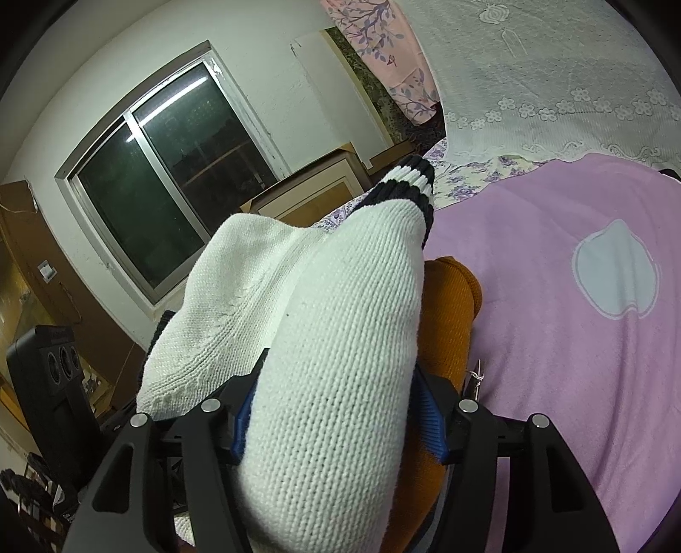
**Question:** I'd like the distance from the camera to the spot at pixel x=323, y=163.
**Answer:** 124.3 cm

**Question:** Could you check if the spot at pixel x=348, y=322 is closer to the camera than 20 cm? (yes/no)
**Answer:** yes

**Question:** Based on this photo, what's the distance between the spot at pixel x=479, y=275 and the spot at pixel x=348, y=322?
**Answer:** 28.0 cm

